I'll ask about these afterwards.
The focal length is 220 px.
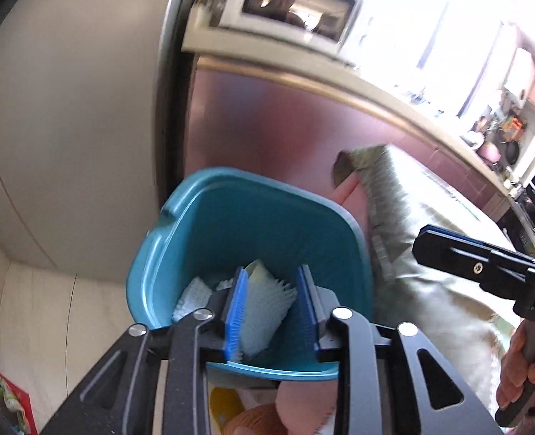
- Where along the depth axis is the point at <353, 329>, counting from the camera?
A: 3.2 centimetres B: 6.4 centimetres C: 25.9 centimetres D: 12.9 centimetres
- B
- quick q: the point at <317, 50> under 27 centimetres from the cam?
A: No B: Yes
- A
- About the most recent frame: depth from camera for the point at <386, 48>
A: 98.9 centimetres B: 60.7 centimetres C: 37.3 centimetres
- B
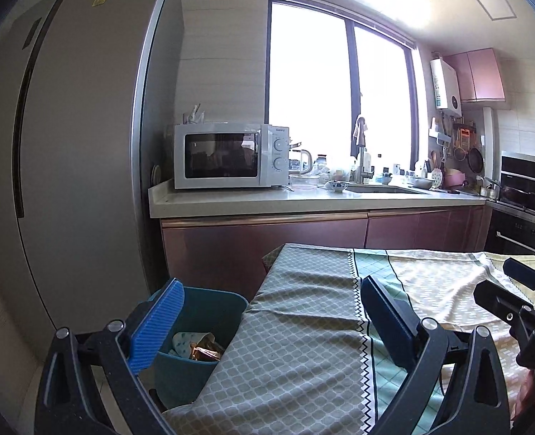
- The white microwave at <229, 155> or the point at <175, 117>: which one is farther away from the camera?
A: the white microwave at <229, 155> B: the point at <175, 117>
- B
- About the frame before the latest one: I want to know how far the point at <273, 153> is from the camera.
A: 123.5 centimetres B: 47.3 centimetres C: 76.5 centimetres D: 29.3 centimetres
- B
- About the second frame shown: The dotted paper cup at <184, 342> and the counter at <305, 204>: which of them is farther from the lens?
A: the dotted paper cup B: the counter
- B
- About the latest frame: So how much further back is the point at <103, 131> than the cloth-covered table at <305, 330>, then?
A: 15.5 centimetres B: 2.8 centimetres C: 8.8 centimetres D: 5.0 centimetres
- A
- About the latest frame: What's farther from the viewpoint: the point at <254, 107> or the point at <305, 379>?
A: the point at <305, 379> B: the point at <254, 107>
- B
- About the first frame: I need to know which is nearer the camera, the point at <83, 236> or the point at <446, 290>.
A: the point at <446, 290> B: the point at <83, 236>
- A
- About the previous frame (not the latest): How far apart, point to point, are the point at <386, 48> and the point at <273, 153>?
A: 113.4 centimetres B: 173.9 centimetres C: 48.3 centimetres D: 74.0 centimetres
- D
